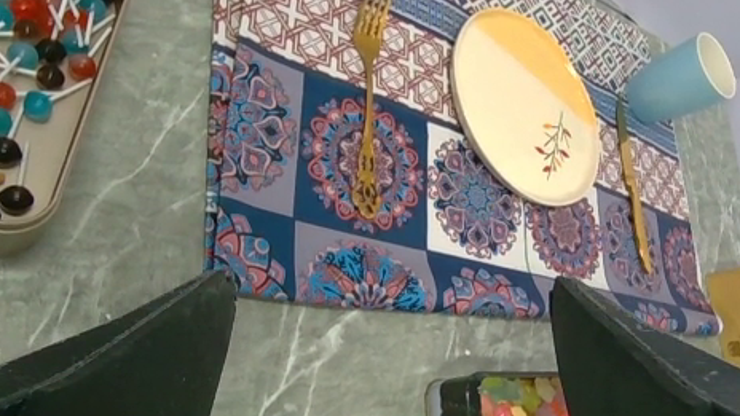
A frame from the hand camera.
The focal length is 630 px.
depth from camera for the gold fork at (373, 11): Around 52.3 cm
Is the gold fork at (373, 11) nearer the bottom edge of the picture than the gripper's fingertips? No
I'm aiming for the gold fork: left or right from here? Left
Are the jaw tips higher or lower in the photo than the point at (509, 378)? Higher
